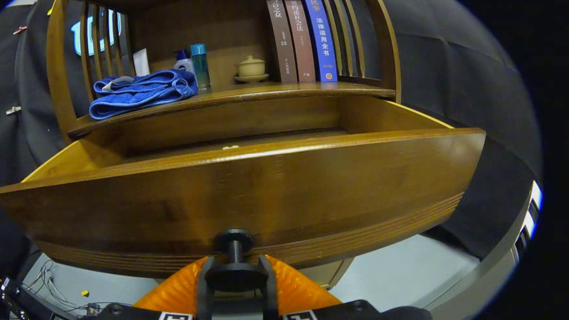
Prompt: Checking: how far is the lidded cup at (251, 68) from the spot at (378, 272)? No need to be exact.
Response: About 607 mm.

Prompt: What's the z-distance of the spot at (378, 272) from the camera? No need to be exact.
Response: About 371 mm.

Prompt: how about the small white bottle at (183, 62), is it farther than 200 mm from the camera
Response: Yes.

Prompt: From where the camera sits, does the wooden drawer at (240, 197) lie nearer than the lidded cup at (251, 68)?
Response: Yes.

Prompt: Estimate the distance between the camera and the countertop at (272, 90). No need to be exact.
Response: About 277 mm.

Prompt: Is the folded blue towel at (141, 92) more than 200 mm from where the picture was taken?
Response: Yes.

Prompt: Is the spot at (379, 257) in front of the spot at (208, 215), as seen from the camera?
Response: No.

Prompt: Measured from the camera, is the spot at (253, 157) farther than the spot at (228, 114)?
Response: No.

